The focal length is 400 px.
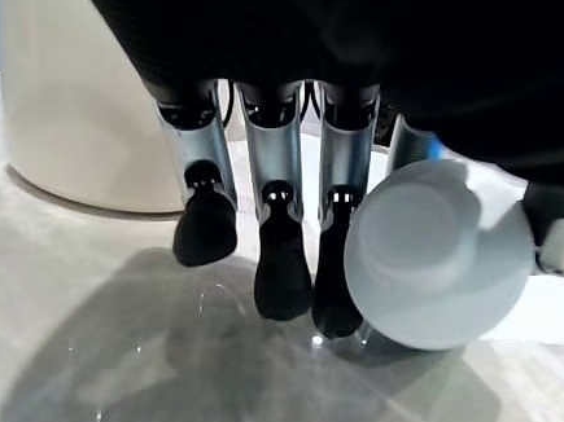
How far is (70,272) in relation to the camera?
0.137 meters

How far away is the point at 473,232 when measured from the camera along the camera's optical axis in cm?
9.5

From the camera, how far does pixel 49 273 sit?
13.4 centimetres

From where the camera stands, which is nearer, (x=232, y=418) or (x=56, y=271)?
(x=232, y=418)

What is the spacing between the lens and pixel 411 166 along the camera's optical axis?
9.8cm

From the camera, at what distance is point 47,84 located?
6.72 inches

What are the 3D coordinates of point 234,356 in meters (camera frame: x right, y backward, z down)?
(-0.014, -0.116, 0.043)

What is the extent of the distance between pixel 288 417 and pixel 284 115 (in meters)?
0.085

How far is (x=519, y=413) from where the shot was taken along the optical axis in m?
0.118

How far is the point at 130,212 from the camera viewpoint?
189mm

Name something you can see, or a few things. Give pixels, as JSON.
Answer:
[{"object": "white cap", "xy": [437, 255]}]

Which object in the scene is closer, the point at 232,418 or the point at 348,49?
the point at 348,49

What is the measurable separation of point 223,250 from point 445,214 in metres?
0.060

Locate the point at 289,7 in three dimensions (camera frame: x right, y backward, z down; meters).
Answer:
(0.001, -0.064, -0.031)

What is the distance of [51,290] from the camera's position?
12.6 centimetres

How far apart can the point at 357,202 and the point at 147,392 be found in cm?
8.2

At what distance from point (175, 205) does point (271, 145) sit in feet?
0.250

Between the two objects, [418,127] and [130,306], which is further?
[130,306]
